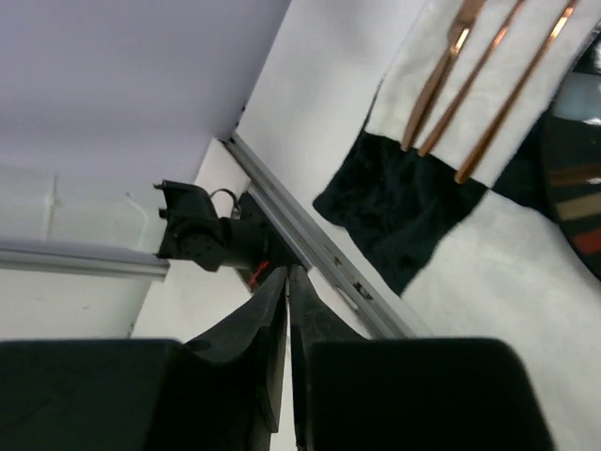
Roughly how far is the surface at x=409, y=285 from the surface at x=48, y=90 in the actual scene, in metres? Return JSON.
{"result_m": 0.569}
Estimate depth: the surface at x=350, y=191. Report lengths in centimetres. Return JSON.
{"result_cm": 36.1}
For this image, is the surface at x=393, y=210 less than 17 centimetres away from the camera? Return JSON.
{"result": false}
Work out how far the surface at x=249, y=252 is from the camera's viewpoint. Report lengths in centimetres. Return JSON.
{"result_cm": 46.0}
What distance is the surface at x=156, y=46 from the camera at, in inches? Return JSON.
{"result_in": 22.2}
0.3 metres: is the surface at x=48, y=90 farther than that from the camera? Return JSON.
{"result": true}
